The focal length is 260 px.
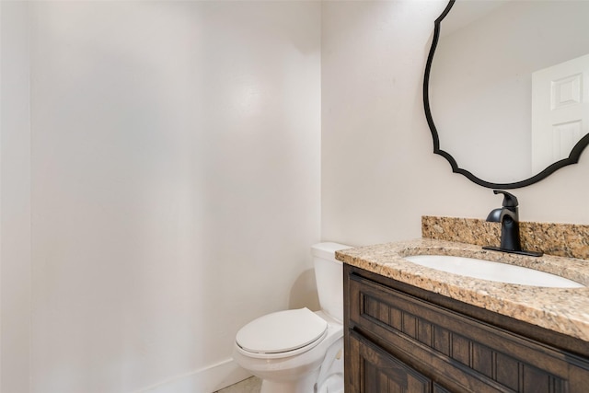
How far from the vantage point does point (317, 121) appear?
75.4 inches

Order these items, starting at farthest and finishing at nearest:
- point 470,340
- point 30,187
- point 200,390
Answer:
point 200,390 > point 30,187 > point 470,340

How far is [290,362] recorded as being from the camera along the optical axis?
1.09 meters

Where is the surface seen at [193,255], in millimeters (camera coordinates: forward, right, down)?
(1464, -565, 330)

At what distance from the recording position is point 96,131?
1.23 m

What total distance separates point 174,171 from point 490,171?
4.85ft

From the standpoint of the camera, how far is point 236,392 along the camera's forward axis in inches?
59.4

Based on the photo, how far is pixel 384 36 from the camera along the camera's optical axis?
4.78 feet

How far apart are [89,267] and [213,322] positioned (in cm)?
70

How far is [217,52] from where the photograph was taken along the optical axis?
5.00 ft

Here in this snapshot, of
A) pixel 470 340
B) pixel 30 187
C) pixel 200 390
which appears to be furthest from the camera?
pixel 200 390

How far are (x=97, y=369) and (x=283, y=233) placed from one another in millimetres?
1165

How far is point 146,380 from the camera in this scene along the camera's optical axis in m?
1.34

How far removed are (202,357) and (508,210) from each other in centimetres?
164

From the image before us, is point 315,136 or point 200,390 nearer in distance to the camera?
point 200,390

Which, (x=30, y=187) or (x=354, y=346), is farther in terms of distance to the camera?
(x=30, y=187)

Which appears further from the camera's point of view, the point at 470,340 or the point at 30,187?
the point at 30,187

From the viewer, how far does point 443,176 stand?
3.92 ft

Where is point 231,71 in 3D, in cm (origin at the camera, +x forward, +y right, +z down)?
(157, -38, -75)

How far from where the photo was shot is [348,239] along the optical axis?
1.69 meters

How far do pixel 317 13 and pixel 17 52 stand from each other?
1728 millimetres

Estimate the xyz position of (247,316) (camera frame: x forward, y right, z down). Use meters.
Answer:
(1.63, -0.30, 0.75)

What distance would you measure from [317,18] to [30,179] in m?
1.95
